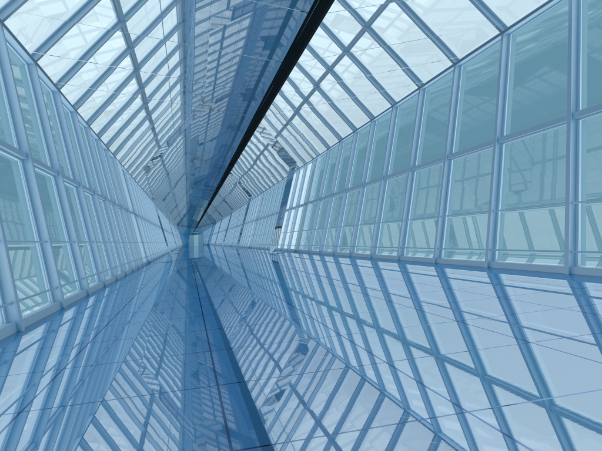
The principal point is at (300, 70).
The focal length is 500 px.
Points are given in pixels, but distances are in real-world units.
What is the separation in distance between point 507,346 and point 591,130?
4883 centimetres

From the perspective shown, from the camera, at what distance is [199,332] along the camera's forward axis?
447 cm

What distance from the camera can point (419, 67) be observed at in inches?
450

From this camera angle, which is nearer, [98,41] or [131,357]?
[131,357]

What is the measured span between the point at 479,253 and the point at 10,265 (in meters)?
35.1

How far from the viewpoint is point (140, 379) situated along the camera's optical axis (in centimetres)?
304

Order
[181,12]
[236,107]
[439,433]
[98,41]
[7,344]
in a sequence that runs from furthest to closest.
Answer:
[236,107], [98,41], [181,12], [7,344], [439,433]

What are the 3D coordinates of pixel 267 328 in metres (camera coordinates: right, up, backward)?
(-0.30, -2.30, -4.43)

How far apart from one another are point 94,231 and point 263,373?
1952cm

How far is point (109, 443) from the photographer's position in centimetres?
208

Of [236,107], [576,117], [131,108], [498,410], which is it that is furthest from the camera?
[131,108]

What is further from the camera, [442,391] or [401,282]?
[401,282]

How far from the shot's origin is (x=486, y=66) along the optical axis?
44714mm

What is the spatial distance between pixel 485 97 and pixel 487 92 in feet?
2.09

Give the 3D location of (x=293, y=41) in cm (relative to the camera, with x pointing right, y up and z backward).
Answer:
(-12, 45, -790)

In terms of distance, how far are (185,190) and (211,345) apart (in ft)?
94.1

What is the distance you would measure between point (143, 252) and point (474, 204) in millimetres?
24331

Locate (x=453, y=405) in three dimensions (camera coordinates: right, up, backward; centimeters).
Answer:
(68, -150, -223)

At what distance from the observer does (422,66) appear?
11461mm

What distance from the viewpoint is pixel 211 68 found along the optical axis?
30.0 ft

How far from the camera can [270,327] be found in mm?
4448

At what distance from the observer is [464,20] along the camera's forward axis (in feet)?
28.6

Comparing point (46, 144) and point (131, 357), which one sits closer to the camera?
point (131, 357)
